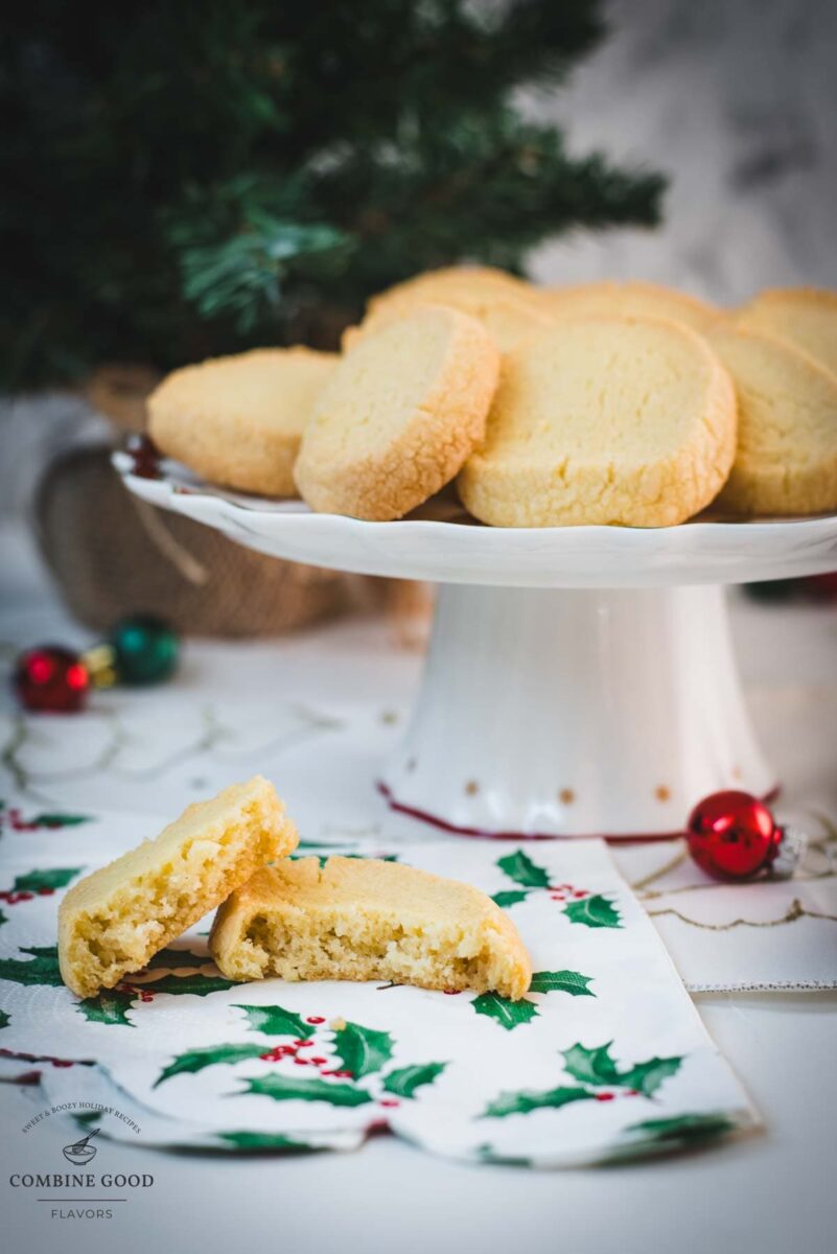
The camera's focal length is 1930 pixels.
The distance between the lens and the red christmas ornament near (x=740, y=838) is 367 mm.
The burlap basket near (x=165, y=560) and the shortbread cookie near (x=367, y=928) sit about 240 mm from each other.
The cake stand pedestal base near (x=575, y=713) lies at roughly 391 mm from the camera.
